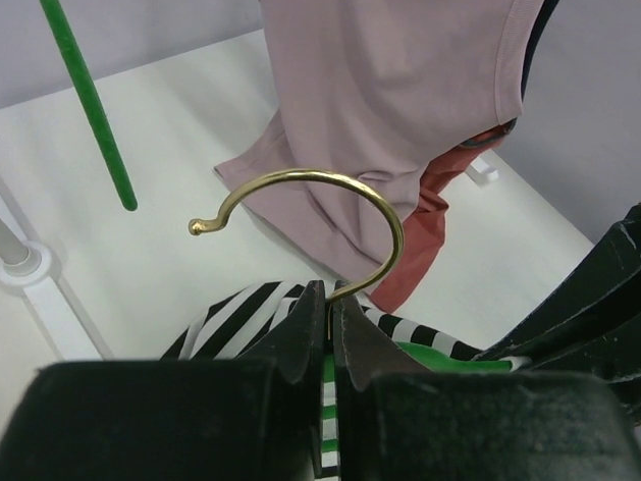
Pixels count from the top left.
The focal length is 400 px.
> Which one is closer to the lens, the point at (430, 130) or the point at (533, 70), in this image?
The point at (430, 130).
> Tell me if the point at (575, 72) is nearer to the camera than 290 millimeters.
No.
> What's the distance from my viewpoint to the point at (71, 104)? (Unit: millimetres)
Around 595 millimeters.
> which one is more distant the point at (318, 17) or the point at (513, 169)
The point at (513, 169).
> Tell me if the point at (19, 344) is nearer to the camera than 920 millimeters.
Yes.
